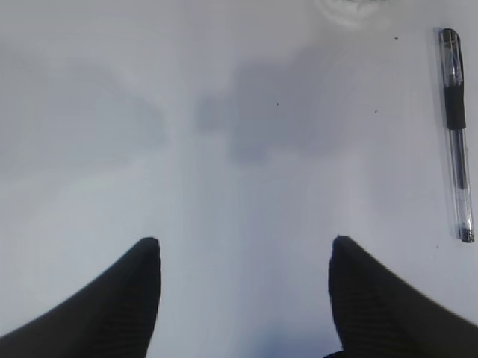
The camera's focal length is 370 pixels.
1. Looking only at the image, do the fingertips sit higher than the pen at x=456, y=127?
Nope.
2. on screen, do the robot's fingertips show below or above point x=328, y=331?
Above.
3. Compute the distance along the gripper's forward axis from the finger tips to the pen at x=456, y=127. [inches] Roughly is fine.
6 inches.
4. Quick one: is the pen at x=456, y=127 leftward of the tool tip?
Nope.
